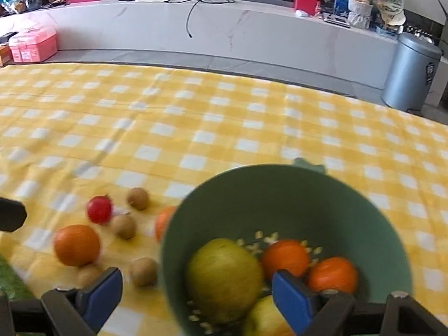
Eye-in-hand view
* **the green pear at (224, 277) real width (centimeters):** 6.0
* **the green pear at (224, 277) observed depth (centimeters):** 22.4
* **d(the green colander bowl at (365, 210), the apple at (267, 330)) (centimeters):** 14.0
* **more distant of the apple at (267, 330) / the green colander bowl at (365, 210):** green colander bowl
